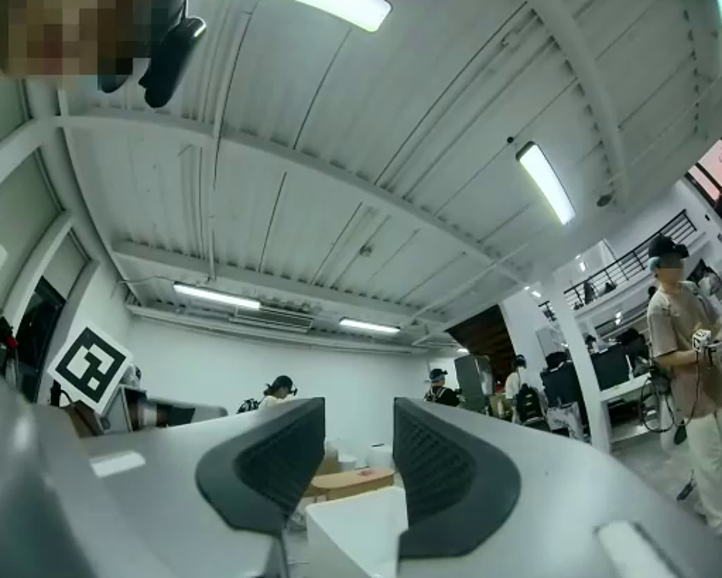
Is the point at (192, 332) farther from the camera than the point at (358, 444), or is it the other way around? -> The point at (358, 444)
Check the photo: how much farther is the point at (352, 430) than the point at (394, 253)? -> 3.5 ft
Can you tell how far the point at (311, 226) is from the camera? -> 6.9 ft
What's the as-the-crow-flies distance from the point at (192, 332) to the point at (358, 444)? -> 11.9 ft
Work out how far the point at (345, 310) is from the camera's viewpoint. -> 12.2 ft
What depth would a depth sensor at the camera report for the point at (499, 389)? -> 10.8 ft
